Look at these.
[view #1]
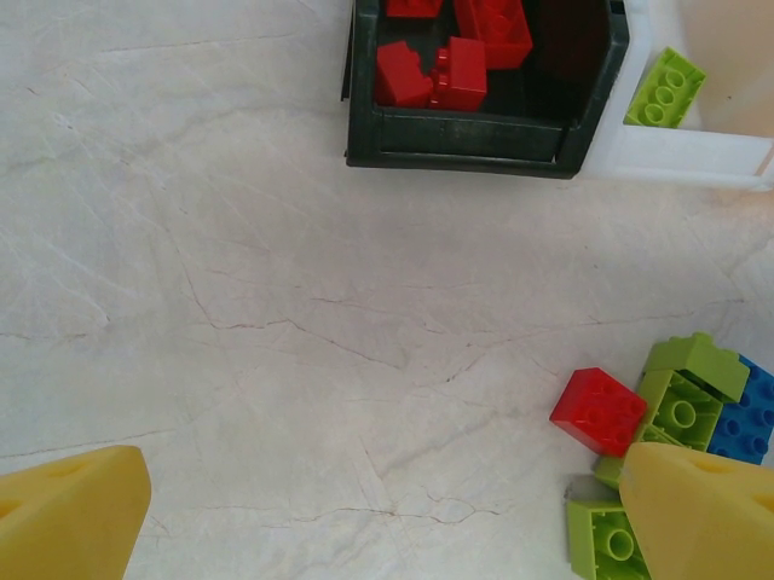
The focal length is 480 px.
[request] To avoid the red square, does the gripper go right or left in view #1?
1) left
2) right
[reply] 1
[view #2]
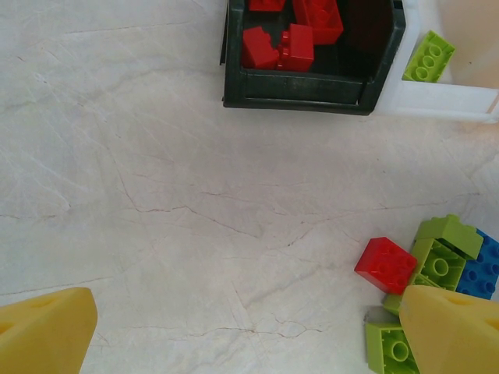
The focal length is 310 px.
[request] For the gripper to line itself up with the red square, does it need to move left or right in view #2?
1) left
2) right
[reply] 2
